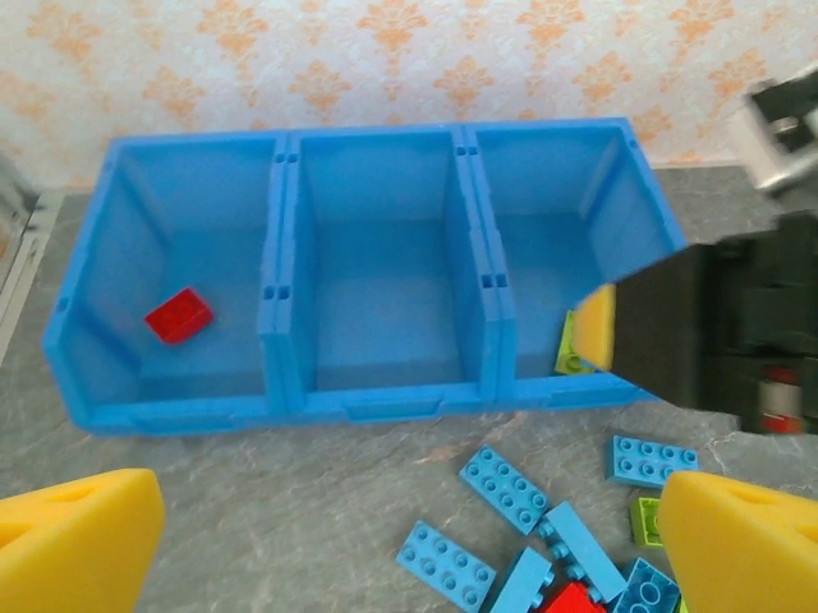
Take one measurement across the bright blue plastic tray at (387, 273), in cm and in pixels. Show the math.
Actual size ≈ 24.8 cm
Opposite edges: (356, 129), (369, 421)
Size in the image = √((369 − 356)² + (421 − 129)²) = 292 px
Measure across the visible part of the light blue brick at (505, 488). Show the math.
Actual size ≈ 3.2 cm
Opposite edges: (492, 505), (519, 473)
Size in the image = √((519 − 492)² + (505 − 473)²) = 42 px
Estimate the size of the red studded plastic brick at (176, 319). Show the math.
Actual size ≈ 4.8 cm
Opposite edges: (157, 334), (203, 301)
Size in the image = √((203 − 157)² + (334 − 301)²) = 57 px
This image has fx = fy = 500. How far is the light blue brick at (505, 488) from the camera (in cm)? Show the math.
Depth = focal length × actual size / size in the image = 500 × 3.2 / 42 = 38.1 cm
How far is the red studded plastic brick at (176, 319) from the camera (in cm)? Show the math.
Depth = focal length × actual size / size in the image = 500 × 4.8 / 57 = 42.1 cm
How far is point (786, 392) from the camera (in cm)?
14.3
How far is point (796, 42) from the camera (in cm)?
49.3
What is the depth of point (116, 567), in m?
0.081
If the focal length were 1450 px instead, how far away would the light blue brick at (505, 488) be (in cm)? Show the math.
Depth = focal length × actual size / size in the image = 1450 × 3.2 / 42 = 110.5 cm
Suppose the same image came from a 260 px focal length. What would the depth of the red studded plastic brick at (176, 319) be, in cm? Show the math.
Depth = focal length × actual size / size in the image = 260 × 4.8 / 57 = 21.9 cm
